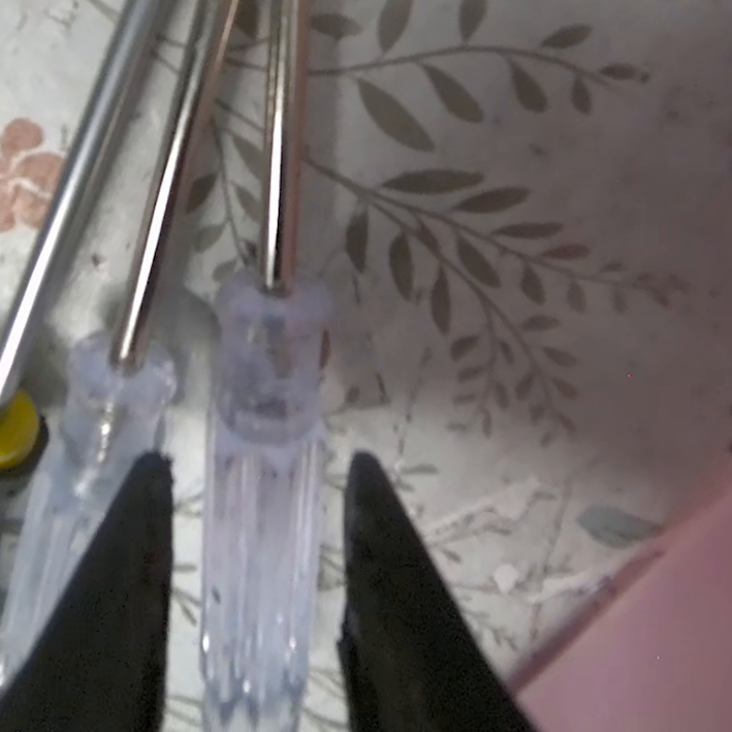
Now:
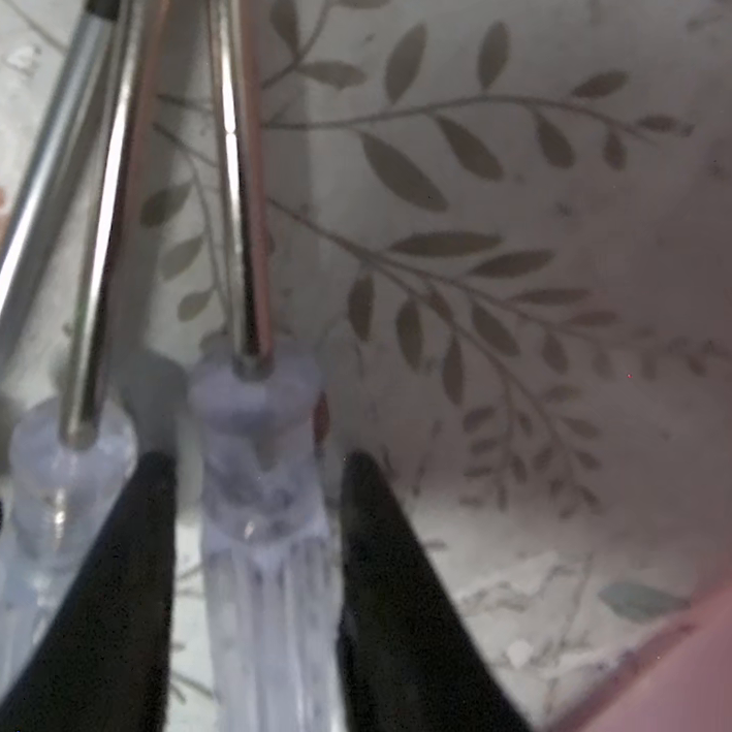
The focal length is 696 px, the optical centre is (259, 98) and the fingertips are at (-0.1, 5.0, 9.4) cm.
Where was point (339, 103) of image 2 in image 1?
[337, 52]
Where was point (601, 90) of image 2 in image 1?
[568, 41]
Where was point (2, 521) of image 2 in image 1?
[49, 438]
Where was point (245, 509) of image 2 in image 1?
[260, 416]
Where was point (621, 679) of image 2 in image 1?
[599, 603]
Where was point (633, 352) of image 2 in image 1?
[603, 284]
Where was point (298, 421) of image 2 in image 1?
[310, 337]
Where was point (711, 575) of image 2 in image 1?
[680, 501]
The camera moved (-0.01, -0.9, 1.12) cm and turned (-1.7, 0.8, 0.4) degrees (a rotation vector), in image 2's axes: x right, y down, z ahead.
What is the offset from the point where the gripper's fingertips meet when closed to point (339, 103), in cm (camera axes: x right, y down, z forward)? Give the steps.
Match in image 1: (337, 52)
Lens distortion: small
With the camera's turn undone = (337, 52) rotated by (1.7, -0.8, -0.4) degrees = (327, 31)
Shift in y = 31 - 103 = -72 px
Pixels from centre = 31 - 98 = -67 px
Depth = (focal length · move down - pixels from centre · move ahead) / shift = (696 · (-0.9) - (-67) · 1.12) / (-72) = (-626.4 - (-75.04)) / (-72) = -551.36 / (-72) = 7.7 cm
Right of the camera = (x - centre x) · depth / focal length = (339 - 259) · 7.7 / 696 = 0.9 cm
Down from the camera = (y - centre y) · depth / focal length = (103 - 98) · 7.7 / 696 = 0.1 cm
From the fingertips = (right, down, depth) - fingertips = (0.9, 0.1, 7.7) - (-0.1, 5.0, 9.4) = (1.0, -4.9, -1.7) cm
Would the fingertips close on that exact spot? no
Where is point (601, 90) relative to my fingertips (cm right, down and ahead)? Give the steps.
Match in image 1: (568, 41)
Lens distortion: small
With the camera's turn undone = (568, 41) rotated by (1.7, -0.8, -0.4) degrees = (557, 18)
Shift in y = 18 - 90 = -72 px
Pixels from centre = 18 - 98 = -80 px
Depth = (focal length · move down - pixels from centre · move ahead) / shift = (696 · (-0.9) - (-80) · 1.12) / (-72) = (-626.4 - (-89.6)) / (-72) = -536.8 / (-72) = 7.5 cm
Right of the camera = (x - centre x) · depth / focal length = (601 - 259) · 7.5 / 696 = 3.7 cm
Down from the camera = (y - centre y) · depth / focal length = (90 - 98) · 7.5 / 696 = -0.1 cm
From the fingertips = (right, down, depth) - fingertips = (3.7, -0.1, 7.5) - (-0.1, 5.0, 9.4) = (3.8, -5.1, -1.9) cm
Would the fingertips close on that exact spot? no
